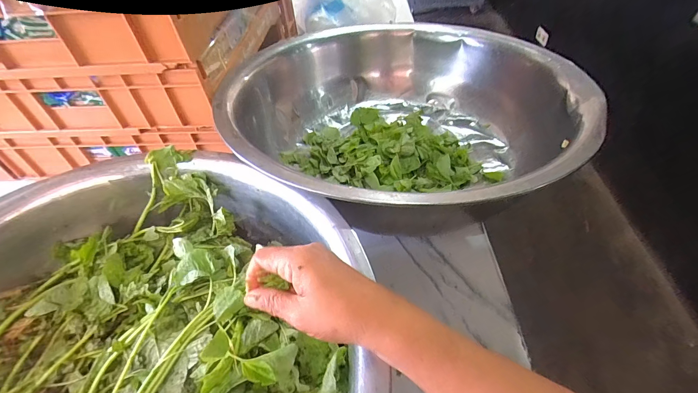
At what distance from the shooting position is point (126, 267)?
448 mm

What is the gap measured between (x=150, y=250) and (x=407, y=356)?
15.35 inches

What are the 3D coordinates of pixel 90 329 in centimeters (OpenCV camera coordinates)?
(-31.5, 16.2, 40.8)

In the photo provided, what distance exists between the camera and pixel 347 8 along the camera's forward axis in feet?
3.52

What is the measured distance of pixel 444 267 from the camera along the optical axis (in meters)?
0.52

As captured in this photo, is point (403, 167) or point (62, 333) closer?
point (62, 333)

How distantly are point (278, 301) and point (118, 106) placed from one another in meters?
0.52

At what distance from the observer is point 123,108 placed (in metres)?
0.58

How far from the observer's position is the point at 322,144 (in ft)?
2.29

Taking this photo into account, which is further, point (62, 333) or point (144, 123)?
point (144, 123)

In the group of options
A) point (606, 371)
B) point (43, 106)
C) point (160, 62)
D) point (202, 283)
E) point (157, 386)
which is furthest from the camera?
point (606, 371)

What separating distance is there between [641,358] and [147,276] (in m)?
1.41

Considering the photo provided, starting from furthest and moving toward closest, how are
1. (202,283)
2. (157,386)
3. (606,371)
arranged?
1. (606,371)
2. (202,283)
3. (157,386)

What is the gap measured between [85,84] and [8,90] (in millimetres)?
153

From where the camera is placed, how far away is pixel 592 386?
4.059ft

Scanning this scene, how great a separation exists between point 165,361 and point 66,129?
53.4 centimetres

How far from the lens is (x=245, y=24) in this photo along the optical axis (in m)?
0.74

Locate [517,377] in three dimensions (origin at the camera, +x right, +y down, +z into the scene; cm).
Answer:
(12.0, 12.9, 23.8)

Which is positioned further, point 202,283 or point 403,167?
point 403,167

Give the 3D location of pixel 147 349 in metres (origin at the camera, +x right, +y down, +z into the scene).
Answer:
(-0.216, 0.164, 0.359)

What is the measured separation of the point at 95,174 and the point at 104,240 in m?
0.09

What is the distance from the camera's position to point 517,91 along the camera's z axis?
660mm

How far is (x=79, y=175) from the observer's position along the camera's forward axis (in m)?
0.46
